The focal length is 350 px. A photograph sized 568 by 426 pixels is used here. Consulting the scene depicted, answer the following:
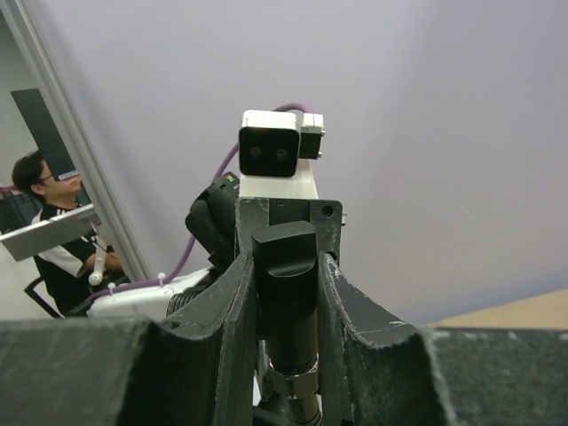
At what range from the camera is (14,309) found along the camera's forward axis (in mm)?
2304

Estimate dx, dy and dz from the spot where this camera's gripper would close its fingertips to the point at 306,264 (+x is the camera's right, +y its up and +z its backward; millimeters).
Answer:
(7, 1, 18)

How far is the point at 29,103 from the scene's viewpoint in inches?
33.74

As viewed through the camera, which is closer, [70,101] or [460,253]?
[70,101]

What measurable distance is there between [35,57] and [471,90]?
75.3cm

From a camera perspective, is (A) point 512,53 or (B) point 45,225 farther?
(B) point 45,225

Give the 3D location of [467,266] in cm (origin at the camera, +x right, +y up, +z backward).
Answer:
(35.1, -9.6, -69.1)

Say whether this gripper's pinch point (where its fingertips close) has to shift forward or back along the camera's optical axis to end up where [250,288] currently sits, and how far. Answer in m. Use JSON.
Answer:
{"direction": "back", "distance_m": 0.042}

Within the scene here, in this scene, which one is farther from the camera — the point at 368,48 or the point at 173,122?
the point at 173,122

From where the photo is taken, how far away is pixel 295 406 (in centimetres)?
16.3

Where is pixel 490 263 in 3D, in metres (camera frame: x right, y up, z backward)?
(0.396, -0.089, -0.688)

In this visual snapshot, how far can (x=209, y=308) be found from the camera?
86mm

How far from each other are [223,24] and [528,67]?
52.5cm

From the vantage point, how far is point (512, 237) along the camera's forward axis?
26.47 inches

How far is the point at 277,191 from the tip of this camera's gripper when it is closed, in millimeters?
110

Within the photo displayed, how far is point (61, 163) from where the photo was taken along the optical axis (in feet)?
2.892

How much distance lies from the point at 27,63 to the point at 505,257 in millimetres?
951

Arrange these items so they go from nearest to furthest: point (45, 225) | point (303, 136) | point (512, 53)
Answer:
point (303, 136) → point (512, 53) → point (45, 225)

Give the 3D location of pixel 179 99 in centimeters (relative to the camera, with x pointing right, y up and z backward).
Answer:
(-19.8, 21.1, -61.9)

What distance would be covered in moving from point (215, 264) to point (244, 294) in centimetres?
25.1

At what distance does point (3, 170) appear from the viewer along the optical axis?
2657 millimetres

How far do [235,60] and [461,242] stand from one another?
54.0 centimetres

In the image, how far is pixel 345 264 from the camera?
2.292 feet

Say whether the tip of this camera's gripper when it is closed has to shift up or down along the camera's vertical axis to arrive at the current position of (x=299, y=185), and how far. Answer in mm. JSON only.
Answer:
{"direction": "up", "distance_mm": 42}

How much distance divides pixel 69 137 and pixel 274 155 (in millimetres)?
547

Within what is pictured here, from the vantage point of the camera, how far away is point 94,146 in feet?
2.112

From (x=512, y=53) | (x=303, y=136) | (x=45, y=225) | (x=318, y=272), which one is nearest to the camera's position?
(x=318, y=272)
